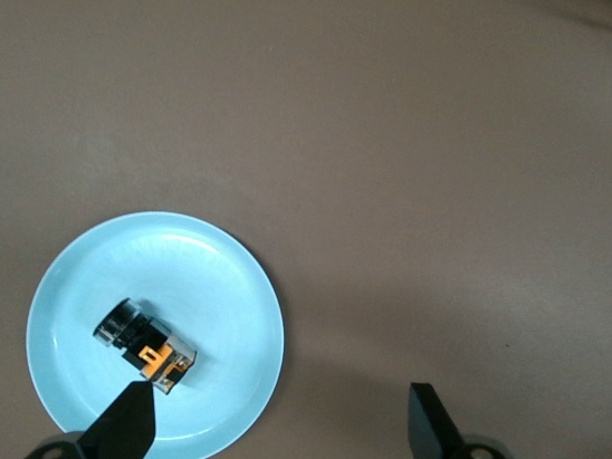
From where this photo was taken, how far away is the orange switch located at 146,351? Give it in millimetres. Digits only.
291
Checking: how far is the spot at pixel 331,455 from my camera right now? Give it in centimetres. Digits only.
32.6
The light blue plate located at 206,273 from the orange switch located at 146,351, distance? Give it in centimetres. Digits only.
6.9
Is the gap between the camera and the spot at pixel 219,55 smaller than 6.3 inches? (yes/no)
No.
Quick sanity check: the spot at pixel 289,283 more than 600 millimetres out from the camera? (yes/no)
No.
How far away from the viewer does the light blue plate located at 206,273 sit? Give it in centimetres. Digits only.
32.6
